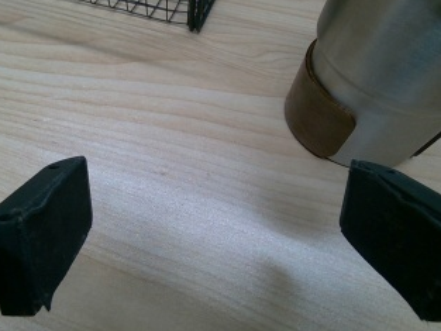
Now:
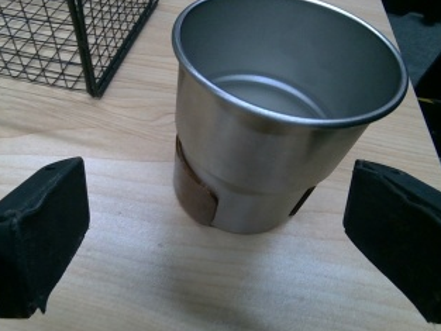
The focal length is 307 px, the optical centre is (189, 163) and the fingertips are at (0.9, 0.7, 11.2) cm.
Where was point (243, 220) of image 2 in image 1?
[367, 151]
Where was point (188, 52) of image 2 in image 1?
out of view
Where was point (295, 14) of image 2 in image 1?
out of view
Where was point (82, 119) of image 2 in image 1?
[183, 51]
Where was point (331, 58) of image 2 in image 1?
out of view
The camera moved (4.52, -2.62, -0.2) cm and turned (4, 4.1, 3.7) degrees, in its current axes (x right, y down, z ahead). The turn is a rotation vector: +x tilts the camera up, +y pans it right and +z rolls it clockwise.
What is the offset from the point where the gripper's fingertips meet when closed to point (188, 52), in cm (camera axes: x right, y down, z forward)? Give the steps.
Same point in image 1: out of view, so can't triangulate
Depth by eye: about 11.8 cm
Right of the camera = (x - centre x) * depth / focal length = (188 - 189) * 11.8 / 307 = 0.0 cm
Down from the camera = (y - centre y) * depth / focal length = (52 - 163) * 11.8 / 307 = -4.3 cm
Offset = (right, down, depth) - fingertips = (0.0, -4.3, 11.8) - (0.9, 0.7, 11.2) = (-0.9, -5.0, 0.6) cm
Between the fingers? no
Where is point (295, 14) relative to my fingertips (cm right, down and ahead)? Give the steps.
Same point in image 1: out of view, so can't triangulate
Depth by eye: about 12.8 cm
Right of the camera = (x - centre x) * depth / focal length = (295 - 189) * 12.8 / 307 = 4.4 cm
Down from the camera = (y - centre y) * depth / focal length = (14 - 163) * 12.8 / 307 = -6.2 cm
Offset = (right, down, depth) - fingertips = (4.4, -6.2, 12.8) - (0.9, 0.7, 11.2) = (3.5, -6.9, 1.6) cm
Between the fingers? no
